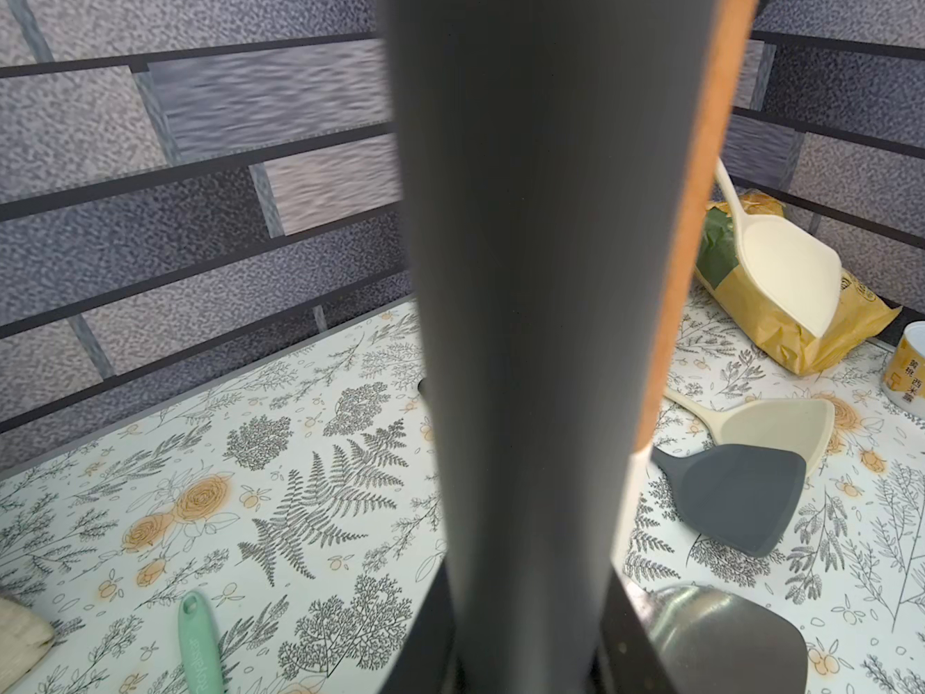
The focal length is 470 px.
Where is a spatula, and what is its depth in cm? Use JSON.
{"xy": [735, 485], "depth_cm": 37.7}
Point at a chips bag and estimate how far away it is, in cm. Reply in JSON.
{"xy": [795, 349], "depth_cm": 51.0}
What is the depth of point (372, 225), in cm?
60.0
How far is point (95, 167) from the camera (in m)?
0.405
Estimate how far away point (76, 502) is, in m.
0.396
